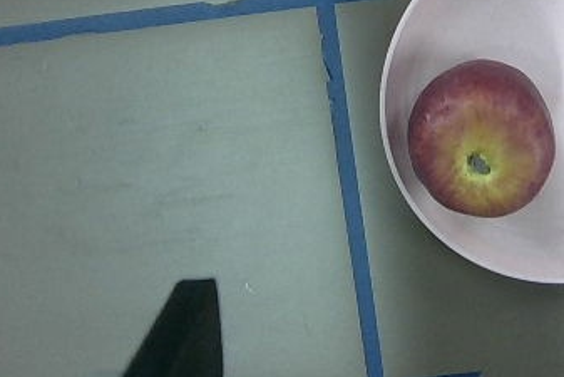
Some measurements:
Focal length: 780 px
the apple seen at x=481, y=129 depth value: 36.0 centimeters.
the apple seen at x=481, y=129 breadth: 6.8 centimeters.
